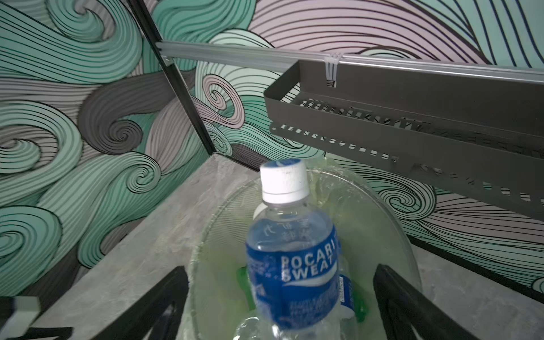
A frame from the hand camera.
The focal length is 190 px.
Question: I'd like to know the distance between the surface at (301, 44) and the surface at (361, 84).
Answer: 0.140 meters

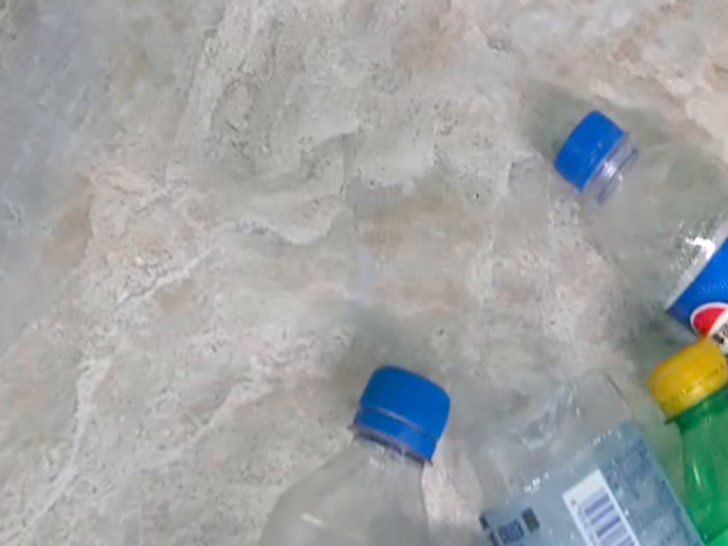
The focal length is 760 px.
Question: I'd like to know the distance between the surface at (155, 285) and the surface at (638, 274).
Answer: 0.189 meters

